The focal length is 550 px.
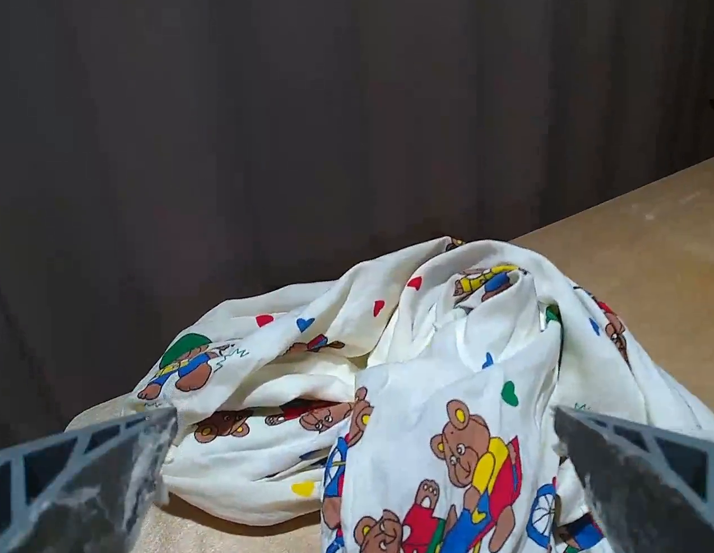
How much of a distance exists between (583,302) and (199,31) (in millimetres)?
682

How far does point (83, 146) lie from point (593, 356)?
0.72 metres

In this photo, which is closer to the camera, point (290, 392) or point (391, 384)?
point (391, 384)

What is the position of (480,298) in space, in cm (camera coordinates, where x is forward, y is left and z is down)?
(23.9, -5.4, 1.0)

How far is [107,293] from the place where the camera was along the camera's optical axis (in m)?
0.82

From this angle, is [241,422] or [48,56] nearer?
[241,422]

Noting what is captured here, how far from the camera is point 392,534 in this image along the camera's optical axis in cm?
15.5

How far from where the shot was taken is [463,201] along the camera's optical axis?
3.614 ft

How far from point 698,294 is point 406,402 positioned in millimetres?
295

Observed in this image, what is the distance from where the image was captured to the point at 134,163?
0.77m

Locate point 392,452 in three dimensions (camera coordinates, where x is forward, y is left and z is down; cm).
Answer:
(16.7, -1.1, 5.4)

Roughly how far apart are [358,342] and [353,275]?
0.03 meters

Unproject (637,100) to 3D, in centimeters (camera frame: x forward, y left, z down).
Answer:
(119.7, -65.2, -41.1)

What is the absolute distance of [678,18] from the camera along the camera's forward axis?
3.770 feet

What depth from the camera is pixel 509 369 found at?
0.640 feet

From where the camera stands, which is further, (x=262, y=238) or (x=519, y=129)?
(x=519, y=129)

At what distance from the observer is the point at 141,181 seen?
0.78 meters

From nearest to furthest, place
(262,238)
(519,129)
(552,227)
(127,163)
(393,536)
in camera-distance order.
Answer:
(393,536) → (552,227) → (127,163) → (262,238) → (519,129)

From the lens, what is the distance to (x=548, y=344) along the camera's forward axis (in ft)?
0.72

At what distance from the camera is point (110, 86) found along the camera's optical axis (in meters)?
0.71

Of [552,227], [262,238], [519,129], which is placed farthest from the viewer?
[519,129]

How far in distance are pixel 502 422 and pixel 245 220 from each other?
2.474 ft

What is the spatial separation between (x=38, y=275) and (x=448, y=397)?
0.74 meters
